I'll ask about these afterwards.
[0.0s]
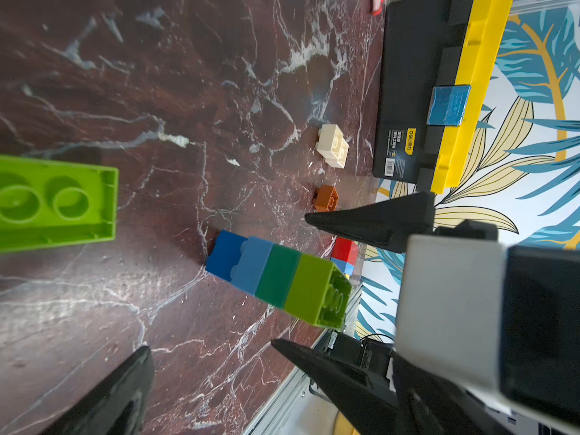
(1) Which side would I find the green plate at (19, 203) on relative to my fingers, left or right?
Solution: left
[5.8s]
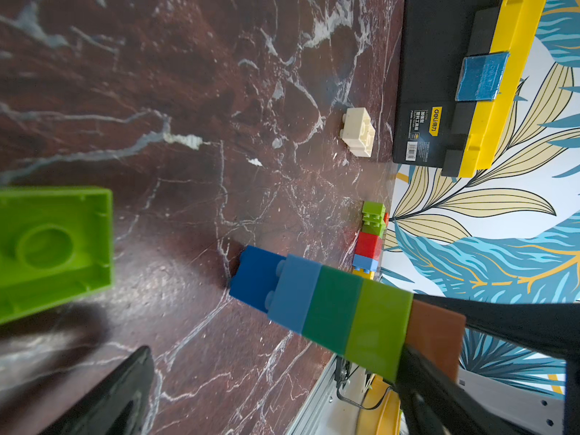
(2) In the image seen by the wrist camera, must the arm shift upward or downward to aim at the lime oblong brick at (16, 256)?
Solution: up
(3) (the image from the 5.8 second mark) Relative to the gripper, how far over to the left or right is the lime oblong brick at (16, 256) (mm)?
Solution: left 69 mm
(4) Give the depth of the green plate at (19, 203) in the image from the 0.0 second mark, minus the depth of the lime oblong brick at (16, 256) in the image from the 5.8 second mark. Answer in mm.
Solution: 25 mm
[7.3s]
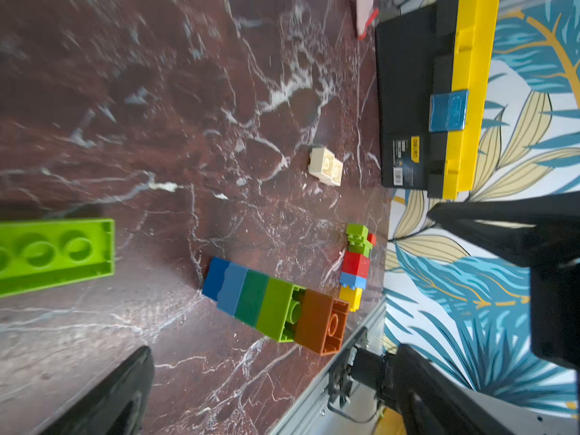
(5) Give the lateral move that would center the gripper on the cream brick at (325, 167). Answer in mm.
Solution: right 71 mm
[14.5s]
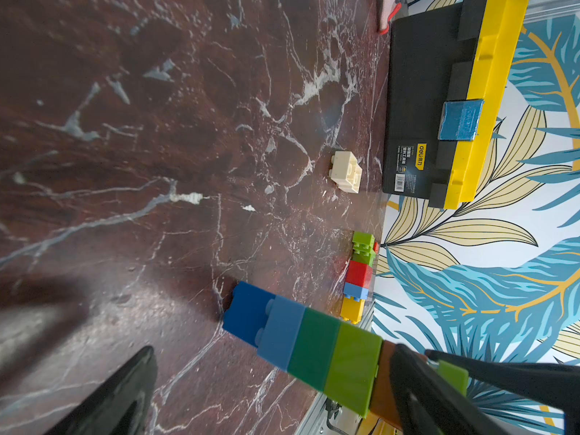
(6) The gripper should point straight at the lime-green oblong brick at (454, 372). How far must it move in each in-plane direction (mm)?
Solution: right 73 mm, then down 9 mm
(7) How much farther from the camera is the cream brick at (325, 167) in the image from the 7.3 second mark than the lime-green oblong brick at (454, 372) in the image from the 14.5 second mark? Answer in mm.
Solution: 232 mm
